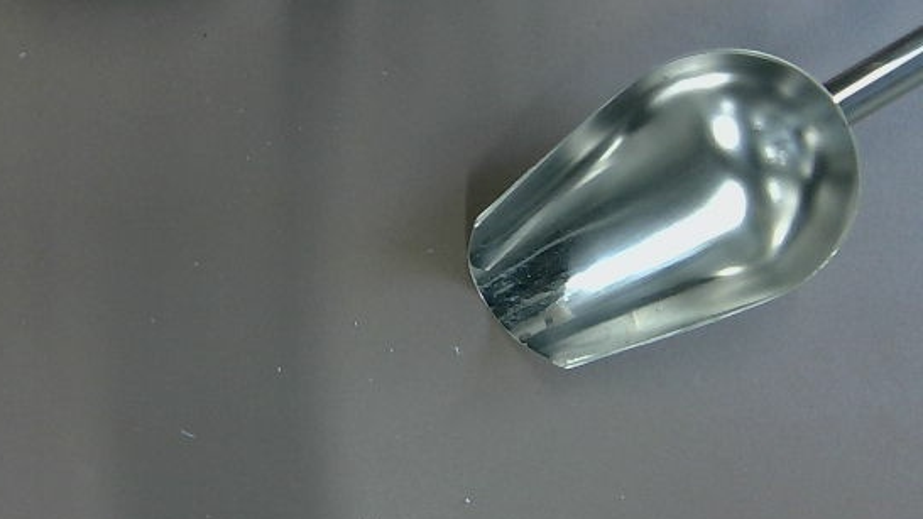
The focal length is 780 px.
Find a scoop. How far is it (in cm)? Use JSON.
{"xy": [668, 207], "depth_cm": 30.4}
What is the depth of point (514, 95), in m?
0.331
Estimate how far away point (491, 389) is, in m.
0.329
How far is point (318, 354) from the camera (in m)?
0.330
